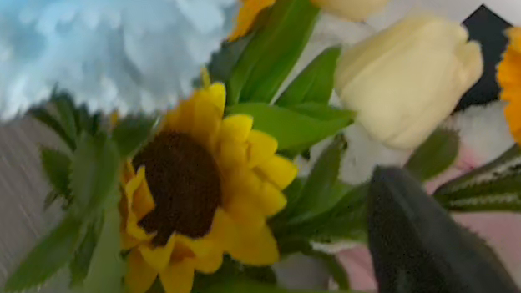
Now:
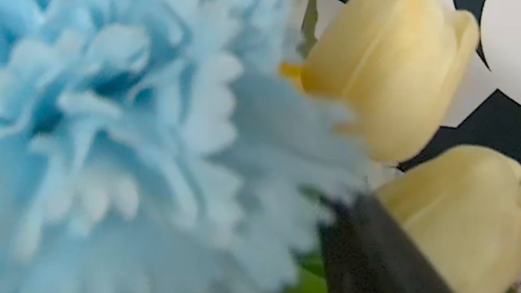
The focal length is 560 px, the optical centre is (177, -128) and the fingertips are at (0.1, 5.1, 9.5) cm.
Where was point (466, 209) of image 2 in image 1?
[412, 56]
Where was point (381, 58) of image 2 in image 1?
out of view
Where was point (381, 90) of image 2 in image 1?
out of view
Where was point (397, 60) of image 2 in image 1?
out of view
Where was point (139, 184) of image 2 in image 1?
out of view
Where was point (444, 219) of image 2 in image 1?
[394, 65]
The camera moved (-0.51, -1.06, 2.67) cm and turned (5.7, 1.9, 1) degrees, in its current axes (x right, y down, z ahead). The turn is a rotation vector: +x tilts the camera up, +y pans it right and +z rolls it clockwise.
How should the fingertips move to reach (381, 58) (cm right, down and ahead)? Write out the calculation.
Same point in image 1: out of view, so can't triangulate
Depth: about 13.8 cm
Right of the camera: about 5.1 cm
Down from the camera: about 4.3 cm
From the fingertips = (right, down, depth) - fingertips = (5.1, 4.3, 13.8) - (0.1, 5.1, 9.5) = (5.0, -0.8, 4.3) cm
Between the fingers? no
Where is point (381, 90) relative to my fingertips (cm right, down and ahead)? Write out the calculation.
Same point in image 1: out of view, so can't triangulate
Depth: about 13.7 cm
Right of the camera: about 5.0 cm
Down from the camera: about 5.0 cm
From the fingertips = (right, down, depth) - fingertips = (5.0, 5.0, 13.7) - (0.1, 5.1, 9.5) = (4.9, -0.1, 4.2) cm
Between the fingers? no
